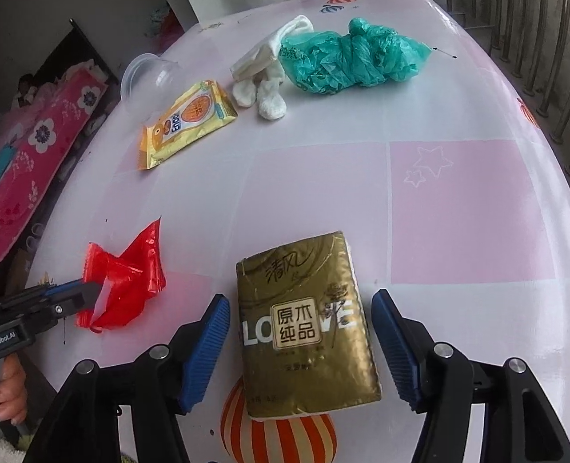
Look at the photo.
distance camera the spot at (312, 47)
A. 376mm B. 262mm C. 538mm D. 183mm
D. 183mm
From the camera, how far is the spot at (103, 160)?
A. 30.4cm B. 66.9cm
A. 30.4cm
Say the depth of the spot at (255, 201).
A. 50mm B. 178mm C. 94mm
B. 178mm
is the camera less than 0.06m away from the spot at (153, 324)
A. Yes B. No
B. No
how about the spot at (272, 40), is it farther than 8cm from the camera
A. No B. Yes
B. Yes
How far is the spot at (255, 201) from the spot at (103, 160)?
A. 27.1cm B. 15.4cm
A. 27.1cm
